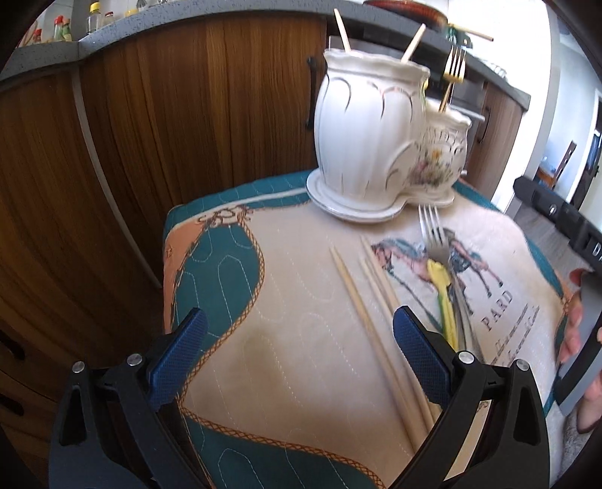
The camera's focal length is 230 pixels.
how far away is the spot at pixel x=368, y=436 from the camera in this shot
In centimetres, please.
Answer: Approximately 9.3 centimetres.
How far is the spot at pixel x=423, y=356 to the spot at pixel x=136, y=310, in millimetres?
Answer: I get 538 millimetres.
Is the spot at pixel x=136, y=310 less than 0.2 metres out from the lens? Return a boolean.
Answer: false
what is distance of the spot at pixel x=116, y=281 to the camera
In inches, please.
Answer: 13.9 inches, roughly.
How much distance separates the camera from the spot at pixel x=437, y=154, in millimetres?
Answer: It's 174 millimetres away.
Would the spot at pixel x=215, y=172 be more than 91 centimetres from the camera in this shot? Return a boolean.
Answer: false
